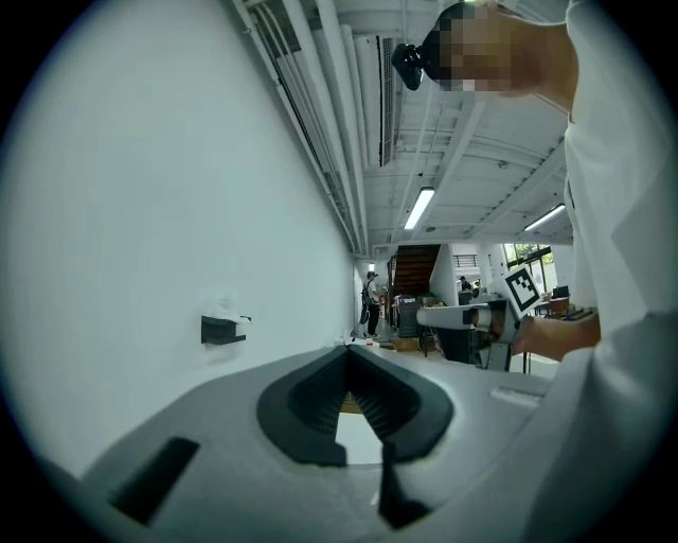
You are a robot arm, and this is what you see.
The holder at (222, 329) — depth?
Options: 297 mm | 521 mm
521 mm
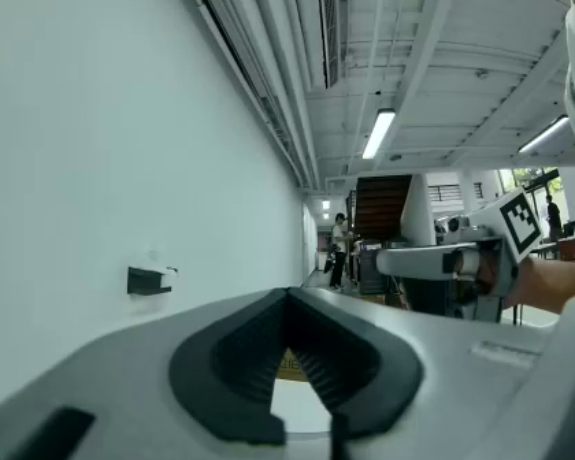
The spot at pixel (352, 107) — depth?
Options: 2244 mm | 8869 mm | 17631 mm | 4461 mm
2244 mm
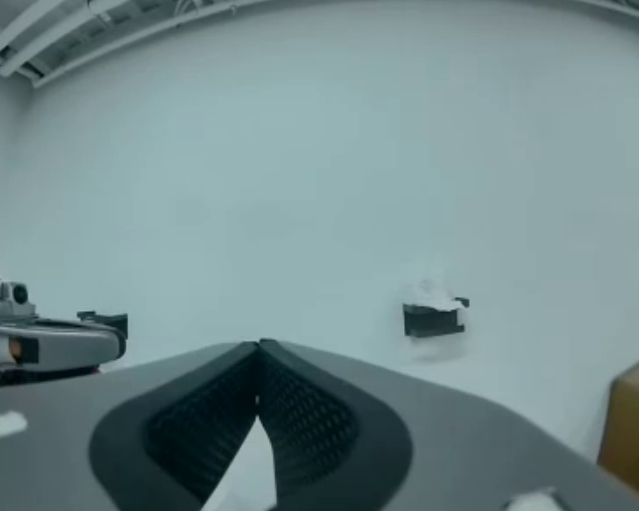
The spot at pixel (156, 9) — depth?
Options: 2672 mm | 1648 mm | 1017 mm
1017 mm
